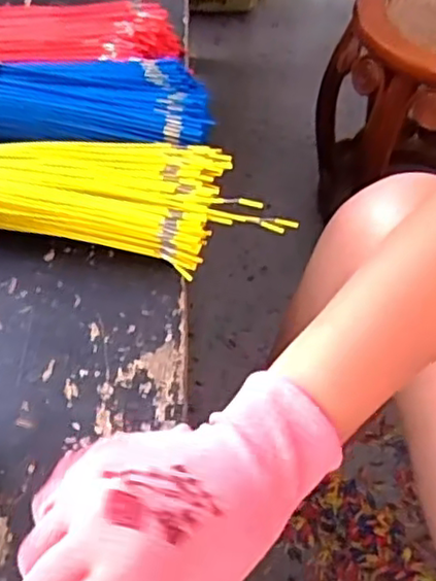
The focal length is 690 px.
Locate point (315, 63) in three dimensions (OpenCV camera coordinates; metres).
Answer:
(0.201, -0.469, 1.419)

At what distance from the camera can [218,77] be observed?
146.6cm

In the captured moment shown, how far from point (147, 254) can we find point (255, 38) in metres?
1.198

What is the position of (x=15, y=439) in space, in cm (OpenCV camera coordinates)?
(-11.3, 8.3, 38.3)

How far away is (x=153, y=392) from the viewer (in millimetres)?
399

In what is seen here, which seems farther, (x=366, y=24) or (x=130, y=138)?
(x=366, y=24)

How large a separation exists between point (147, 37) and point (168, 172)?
0.469 ft

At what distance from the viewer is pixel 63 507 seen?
0.898ft

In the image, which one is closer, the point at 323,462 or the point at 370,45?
the point at 323,462

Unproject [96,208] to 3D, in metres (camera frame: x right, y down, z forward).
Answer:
(-0.079, -0.053, 0.443)

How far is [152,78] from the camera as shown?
515 mm

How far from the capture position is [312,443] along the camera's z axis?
30.4 centimetres

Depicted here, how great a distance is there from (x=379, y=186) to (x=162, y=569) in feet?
1.174

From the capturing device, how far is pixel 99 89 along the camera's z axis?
50.5 centimetres

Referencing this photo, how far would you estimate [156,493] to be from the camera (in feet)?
0.872

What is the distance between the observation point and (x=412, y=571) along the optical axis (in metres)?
0.883

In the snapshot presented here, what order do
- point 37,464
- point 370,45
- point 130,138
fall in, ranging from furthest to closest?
point 370,45 > point 130,138 > point 37,464

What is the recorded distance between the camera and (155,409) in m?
0.392

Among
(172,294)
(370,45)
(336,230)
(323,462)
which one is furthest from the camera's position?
(370,45)

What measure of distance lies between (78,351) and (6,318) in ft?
0.182

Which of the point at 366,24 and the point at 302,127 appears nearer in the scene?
the point at 366,24

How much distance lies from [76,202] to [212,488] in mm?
234

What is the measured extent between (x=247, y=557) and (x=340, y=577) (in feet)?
2.180
